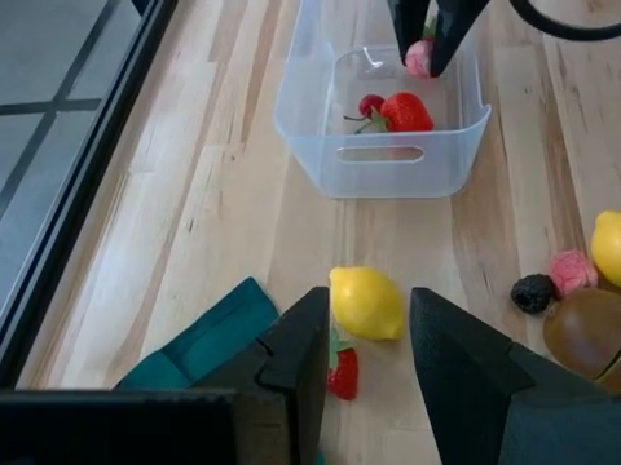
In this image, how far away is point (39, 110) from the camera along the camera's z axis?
2.04m

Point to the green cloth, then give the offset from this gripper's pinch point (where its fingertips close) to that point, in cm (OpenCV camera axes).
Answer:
(202, 339), offset (-9.4, 5.6, 19.5)

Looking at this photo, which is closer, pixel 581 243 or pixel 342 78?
pixel 581 243

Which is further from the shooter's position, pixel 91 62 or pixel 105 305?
pixel 91 62

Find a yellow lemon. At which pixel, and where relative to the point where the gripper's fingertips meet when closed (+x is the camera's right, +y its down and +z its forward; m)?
(366,301), offset (0.017, 0.023, 0.150)

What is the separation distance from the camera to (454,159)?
0.27 meters

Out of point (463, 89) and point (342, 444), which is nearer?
point (342, 444)

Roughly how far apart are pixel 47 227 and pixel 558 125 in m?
0.44

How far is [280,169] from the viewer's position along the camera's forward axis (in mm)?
366

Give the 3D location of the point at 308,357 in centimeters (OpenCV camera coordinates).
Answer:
(0.0, 2.1, 6.9)

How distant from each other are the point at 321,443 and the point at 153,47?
0.46 m

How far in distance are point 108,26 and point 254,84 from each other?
2.30 m

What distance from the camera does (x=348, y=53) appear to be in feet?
1.36

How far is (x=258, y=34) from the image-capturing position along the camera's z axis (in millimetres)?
464

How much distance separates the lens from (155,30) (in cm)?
50.0

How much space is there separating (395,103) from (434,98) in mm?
47

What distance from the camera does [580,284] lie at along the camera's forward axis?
0.24 metres

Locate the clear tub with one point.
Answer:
[383,164]

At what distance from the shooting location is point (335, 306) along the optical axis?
268 mm

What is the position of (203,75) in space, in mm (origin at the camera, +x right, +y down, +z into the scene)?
(-112, -166, 450)
